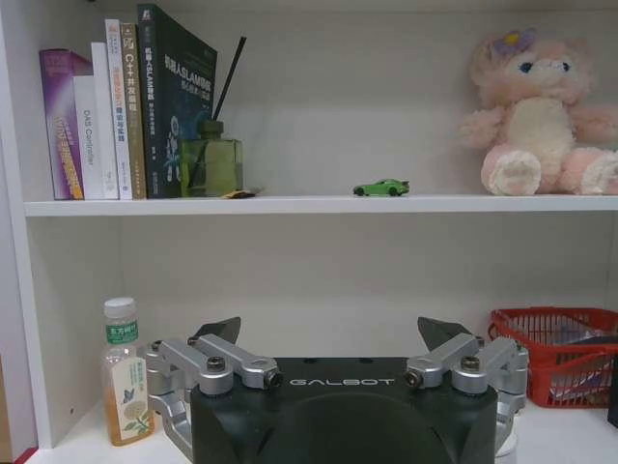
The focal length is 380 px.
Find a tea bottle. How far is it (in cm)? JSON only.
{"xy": [126, 384], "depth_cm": 52.3}
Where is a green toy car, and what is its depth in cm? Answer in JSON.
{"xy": [381, 188], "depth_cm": 54.5}
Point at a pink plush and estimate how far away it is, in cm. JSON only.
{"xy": [536, 120], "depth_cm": 58.2}
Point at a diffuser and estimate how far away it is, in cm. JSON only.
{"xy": [210, 159], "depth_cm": 58.4}
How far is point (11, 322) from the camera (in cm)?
50.3
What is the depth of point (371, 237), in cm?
73.1
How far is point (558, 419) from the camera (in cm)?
58.5
